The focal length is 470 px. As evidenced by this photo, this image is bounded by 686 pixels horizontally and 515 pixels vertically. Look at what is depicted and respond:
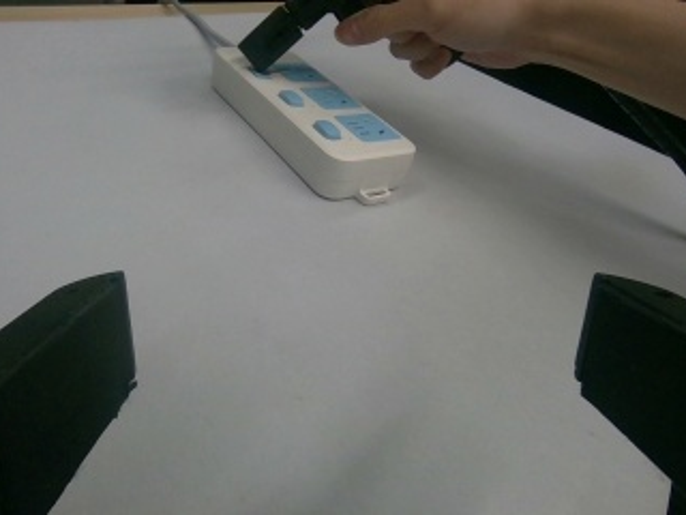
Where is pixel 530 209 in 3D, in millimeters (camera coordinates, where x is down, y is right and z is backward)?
(-34, 133, -342)

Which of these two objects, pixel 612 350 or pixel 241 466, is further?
pixel 241 466

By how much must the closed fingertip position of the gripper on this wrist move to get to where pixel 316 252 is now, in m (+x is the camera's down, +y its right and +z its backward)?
(-0.010, -0.016, -0.128)

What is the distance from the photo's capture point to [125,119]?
0.941 feet

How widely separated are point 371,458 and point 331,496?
0.021 metres

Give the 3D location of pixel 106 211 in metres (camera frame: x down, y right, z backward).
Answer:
(-0.023, -0.116, -0.220)

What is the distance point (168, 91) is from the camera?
12.97 inches

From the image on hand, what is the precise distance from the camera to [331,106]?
0.314 m

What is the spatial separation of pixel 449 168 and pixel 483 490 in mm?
240

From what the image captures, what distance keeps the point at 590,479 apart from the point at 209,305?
0.167 metres

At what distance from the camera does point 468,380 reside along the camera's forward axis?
20.6 centimetres

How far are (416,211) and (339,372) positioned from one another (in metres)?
0.140

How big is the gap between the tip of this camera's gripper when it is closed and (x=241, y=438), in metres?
0.079

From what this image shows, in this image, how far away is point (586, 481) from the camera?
0.608ft

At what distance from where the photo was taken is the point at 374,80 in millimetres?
453

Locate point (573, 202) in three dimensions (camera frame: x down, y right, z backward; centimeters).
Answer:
(-4.2, 17.7, -37.1)

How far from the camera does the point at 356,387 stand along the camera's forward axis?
0.187 m

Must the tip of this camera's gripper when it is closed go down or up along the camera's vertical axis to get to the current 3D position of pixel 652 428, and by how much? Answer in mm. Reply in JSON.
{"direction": "down", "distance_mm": 21}

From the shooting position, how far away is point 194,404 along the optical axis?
0.162 m

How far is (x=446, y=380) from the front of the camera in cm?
20.3

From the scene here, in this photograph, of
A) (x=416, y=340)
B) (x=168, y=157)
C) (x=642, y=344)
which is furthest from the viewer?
(x=168, y=157)

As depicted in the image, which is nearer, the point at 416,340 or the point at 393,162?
the point at 416,340

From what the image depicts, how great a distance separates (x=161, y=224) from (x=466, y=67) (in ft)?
1.535

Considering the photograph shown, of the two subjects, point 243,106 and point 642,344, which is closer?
point 642,344

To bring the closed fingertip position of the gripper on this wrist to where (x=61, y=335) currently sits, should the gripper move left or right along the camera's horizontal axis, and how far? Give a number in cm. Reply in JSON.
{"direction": "left", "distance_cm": 4.1}

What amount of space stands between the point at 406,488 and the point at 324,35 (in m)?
0.484

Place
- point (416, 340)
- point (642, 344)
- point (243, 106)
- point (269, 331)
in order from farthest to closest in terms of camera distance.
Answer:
point (243, 106), point (416, 340), point (269, 331), point (642, 344)
